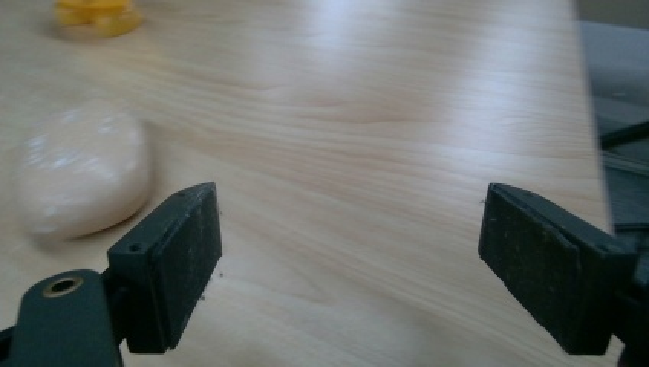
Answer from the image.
Say the depth of point (553, 80). Point (553, 80) sits about 0.235 meters away.
Between point (61, 170) and point (417, 150), how much farther out is the latter? Approximately 0.045 meters.
Tell me how far into the scene point (524, 289) sits, measured from the camera. That's 0.078 meters.
